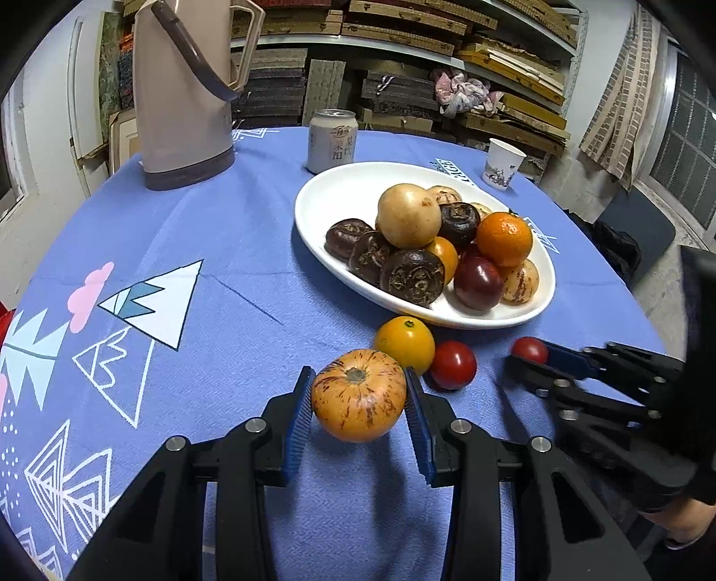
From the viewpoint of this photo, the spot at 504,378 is 17.6 centimeters away.
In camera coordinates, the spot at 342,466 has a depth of 12.8 centimeters.
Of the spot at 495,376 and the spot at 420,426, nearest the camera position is the spot at 420,426.
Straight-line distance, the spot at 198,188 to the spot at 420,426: 37.9 centimeters.
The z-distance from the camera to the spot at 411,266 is 16.5 centimeters.
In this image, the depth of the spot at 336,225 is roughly 21.4 centimeters.
